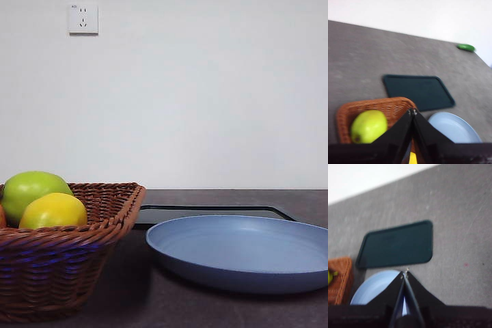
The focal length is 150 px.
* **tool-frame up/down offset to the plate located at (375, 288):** Down: 20cm.
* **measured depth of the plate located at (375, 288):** 44cm.
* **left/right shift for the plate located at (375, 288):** Left: 9cm.
